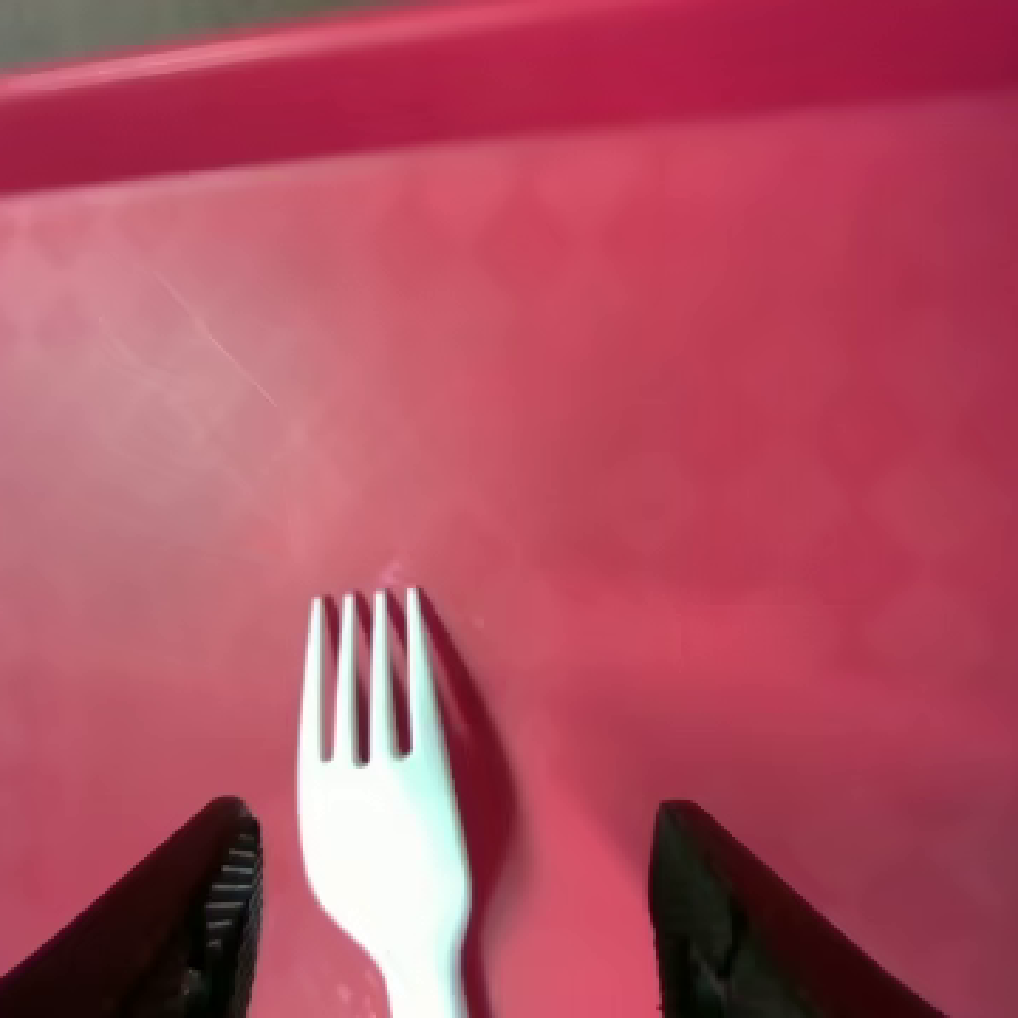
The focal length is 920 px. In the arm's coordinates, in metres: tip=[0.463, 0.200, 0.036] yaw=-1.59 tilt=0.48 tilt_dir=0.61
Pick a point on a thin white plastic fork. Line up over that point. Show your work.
Thin white plastic fork: at (383, 838)
Going straight down, the gripper lands at: (535, 733)
Gap right in the picture ≈ -0.021 m
Gap up in the picture ≈ -0.015 m
Picture right, in the arm's axes = (cos(yaw), sin(yaw)) = (cos(-1.59), sin(-1.59)) = (-0.019, -1.000)
Picture up, in the arm's axes = (-sin(yaw), cos(yaw)) = (1.000, -0.019)
Move = gap right × picture right + gap up × picture up = -0.021 × (-0.019, -1.000) + (-0.015) × (1.000, -0.019) = (-0.015, 0.021) m
Target = tip + move = (0.463, 0.200) + (-0.015, 0.021) = (0.448, 0.221) m
Length of the move = √((-0.015)² + 0.021²) = 0.026 m
Lined up to begin with (within 0.02 m)? 0.026 ≥ 0.02, so no
